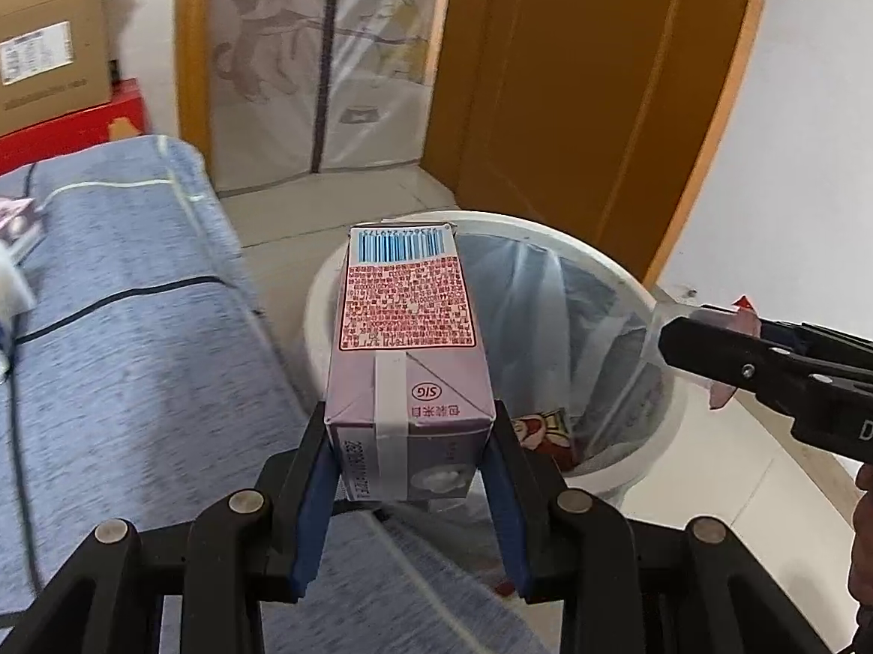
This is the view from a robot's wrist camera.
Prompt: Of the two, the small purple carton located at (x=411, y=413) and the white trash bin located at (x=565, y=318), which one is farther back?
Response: white trash bin

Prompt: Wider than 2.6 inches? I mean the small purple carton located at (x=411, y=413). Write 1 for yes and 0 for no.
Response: 0

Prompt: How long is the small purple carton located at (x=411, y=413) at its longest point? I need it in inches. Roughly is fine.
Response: 3

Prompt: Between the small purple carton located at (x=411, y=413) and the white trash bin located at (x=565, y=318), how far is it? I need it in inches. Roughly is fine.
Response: 12

